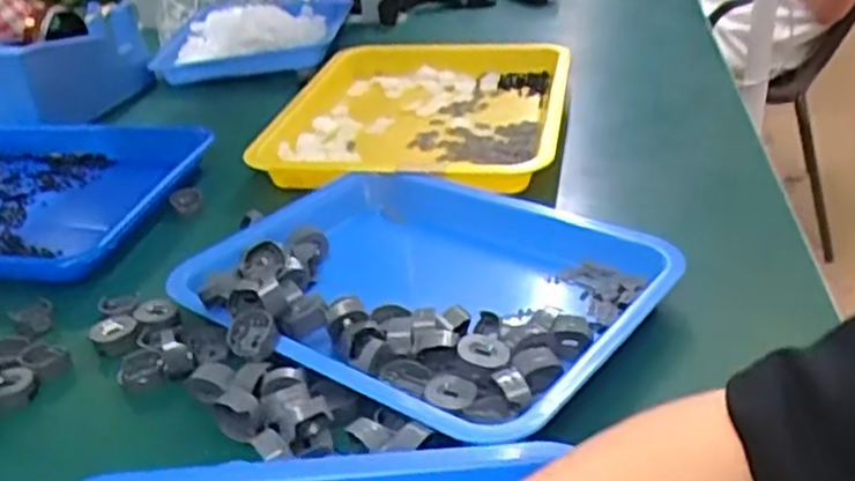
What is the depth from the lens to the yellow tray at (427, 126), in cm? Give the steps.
Edge pixels: (245, 149), (557, 149)
True span across the view ≈ 29.8 cm
Span in pixels = 557 − 245 = 312 px
Focal length ≈ 840 px
Distance from the camera = focal length × true span ÷ span in pixels = 840 × 29.8 ÷ 312 = 80.2 cm
